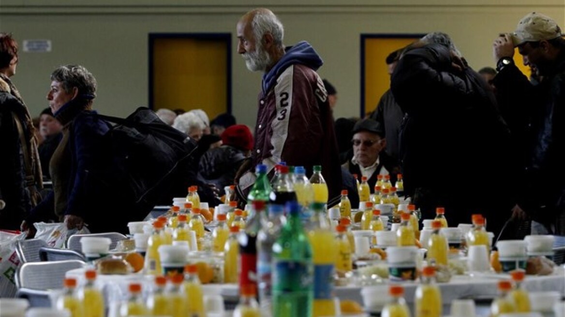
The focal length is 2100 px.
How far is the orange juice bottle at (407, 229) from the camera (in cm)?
1048.5
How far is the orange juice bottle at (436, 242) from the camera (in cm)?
1000.5
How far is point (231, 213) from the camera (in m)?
12.951
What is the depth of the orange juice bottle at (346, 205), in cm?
1424.4
